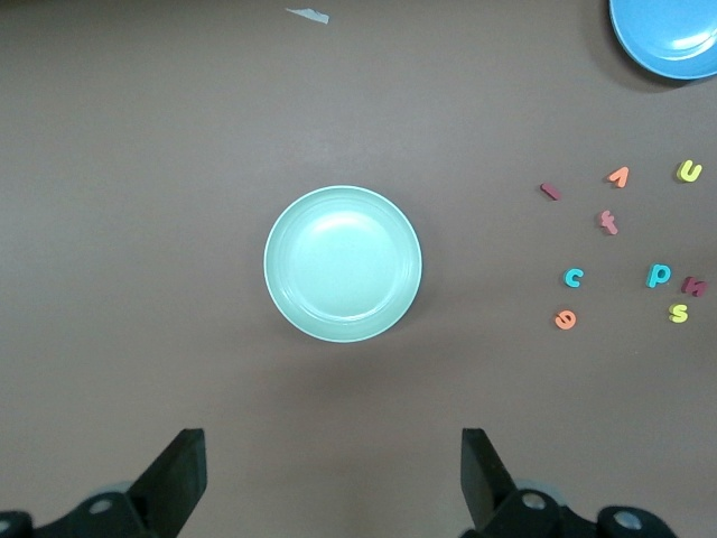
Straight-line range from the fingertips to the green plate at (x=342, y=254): 0.403 m.
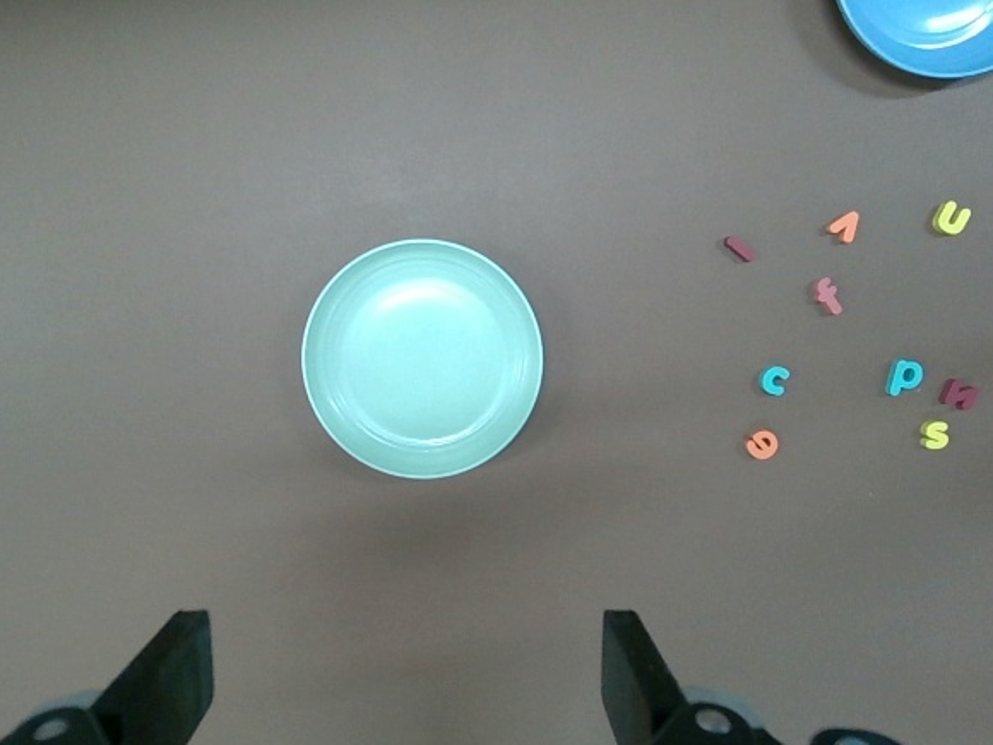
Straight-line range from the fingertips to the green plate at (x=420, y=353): 0.403 m.
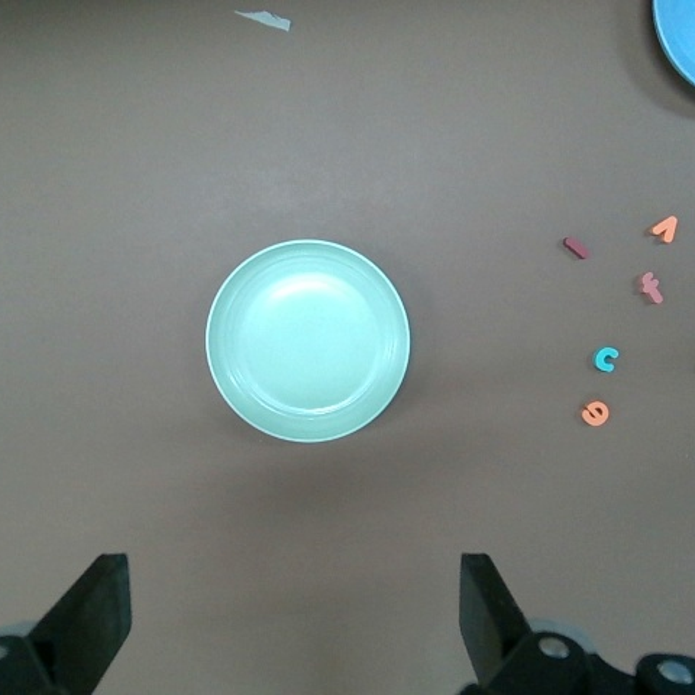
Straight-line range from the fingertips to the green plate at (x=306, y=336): 0.402 m.
